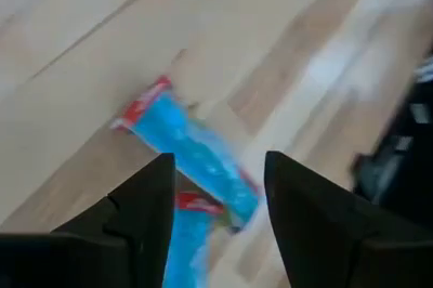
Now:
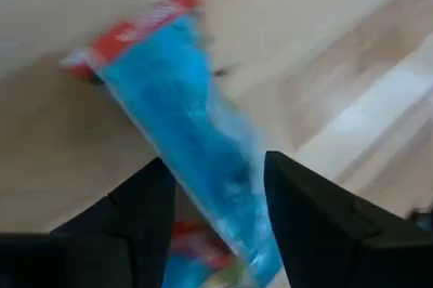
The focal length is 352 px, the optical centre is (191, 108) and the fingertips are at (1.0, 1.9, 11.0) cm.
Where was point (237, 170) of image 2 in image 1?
[212, 159]
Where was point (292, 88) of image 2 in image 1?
[241, 99]
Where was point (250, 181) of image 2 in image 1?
[222, 163]
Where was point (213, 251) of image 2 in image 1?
[210, 207]
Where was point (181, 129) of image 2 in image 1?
[176, 146]
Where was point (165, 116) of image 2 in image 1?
[167, 142]
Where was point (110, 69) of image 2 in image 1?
[136, 127]
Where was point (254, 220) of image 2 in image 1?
[231, 182]
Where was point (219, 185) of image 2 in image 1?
[204, 169]
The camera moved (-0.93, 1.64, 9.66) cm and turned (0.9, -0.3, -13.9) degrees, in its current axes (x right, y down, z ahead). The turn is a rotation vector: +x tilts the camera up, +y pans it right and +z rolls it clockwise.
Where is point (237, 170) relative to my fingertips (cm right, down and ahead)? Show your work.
Match in image 1: (212, 159)
Lens distortion: small
With the camera's turn undone = (212, 159) rotated by (-0.9, 0.3, 13.9) degrees = (200, 168)
Parallax in x = 200 - 237 = -37 px
Pixels from centre = 200 - 191 = 9 px
Depth = (focal length * move right - pixels from centre * move ahead) / parallax = (352 * (-0.93) - 9 * 9.66) / (-37) = (-327.36 - 86.94) / (-37) = -414.3 / (-37) = 11.2 cm
Right of the camera = (x - centre x) * depth / focal length = (237 - 191) * 11.2 / 352 = 1.5 cm
Down from the camera = (y - centre y) * depth / focal length = (170 - 108) * 11.2 / 352 = 2.0 cm
Offset = (right, down, depth) - fingertips = (1.5, 2.0, 11.2) - (1.0, 1.9, 11.0) = (0.5, 0.1, 0.2) cm
Between the fingers? yes
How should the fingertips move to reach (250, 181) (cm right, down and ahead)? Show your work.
Match in image 1: (222, 163)
Lens distortion: small
With the camera's turn undone = (222, 163) rotated by (-0.9, 0.3, 13.9) degrees = (209, 175)
Parallax in x = 209 - 250 = -41 px
Pixels from centre = 209 - 191 = 18 px
Depth = (focal length * move right - pixels from centre * move ahead) / parallax = (352 * (-0.93) - 18 * 9.66) / (-41) = (-327.36 - 173.88) / (-41) = -501.24 / (-41) = 12.2 cm
Right of the camera = (x - centre x) * depth / focal length = (250 - 191) * 12.2 / 352 = 2.0 cm
Down from the camera = (y - centre y) * depth / focal length = (181 - 108) * 12.2 / 352 = 2.5 cm
Offset = (right, down, depth) - fingertips = (2.0, 2.5, 12.2) - (1.0, 1.9, 11.0) = (1.0, 0.6, 1.2) cm
Between the fingers? maybe
